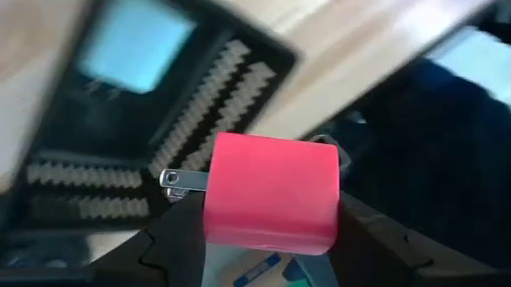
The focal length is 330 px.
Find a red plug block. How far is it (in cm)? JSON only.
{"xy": [271, 203], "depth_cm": 9.6}
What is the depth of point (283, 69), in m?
0.199
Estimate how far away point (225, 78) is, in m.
0.210
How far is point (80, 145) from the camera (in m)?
0.218
